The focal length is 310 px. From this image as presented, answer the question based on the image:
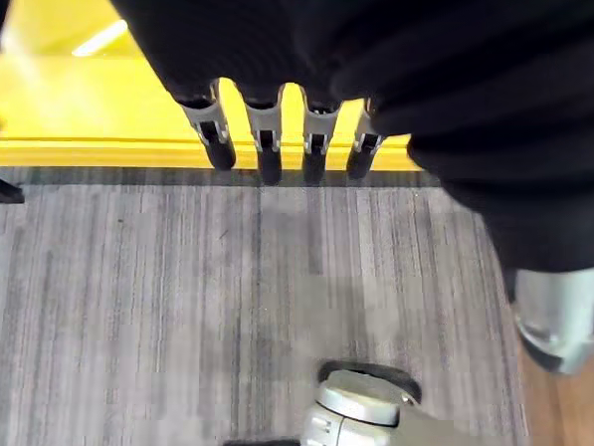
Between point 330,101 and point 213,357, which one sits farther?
point 213,357

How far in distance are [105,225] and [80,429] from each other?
36.1cm

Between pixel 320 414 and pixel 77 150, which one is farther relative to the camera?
pixel 77 150

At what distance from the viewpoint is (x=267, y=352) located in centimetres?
55.9

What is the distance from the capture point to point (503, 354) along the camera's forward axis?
0.568 meters

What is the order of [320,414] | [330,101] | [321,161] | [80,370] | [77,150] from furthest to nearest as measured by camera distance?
[80,370], [77,150], [320,414], [321,161], [330,101]

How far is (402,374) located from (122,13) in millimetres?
628

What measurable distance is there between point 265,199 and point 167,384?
1.267ft

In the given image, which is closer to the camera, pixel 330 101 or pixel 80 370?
pixel 330 101

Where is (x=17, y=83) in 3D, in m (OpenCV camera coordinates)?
(-0.382, -0.190, 0.443)

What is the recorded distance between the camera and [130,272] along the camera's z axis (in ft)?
1.920

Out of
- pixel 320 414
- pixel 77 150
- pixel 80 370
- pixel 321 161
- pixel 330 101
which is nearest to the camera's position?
pixel 330 101

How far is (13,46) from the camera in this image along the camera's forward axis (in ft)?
1.489

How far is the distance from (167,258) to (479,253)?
0.615 m

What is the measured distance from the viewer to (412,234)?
2.053ft

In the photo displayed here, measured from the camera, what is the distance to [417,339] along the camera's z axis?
57.2 centimetres

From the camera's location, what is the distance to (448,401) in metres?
0.543

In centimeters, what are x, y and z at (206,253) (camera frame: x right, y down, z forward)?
(-17.5, 6.0, 60.1)

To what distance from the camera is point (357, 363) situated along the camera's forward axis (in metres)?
0.558

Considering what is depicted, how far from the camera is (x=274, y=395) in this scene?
1.776 feet

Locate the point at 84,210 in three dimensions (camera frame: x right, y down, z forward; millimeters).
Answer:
(-409, -23, 609)

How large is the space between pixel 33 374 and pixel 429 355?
0.712 metres

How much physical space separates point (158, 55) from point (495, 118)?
3.13 inches
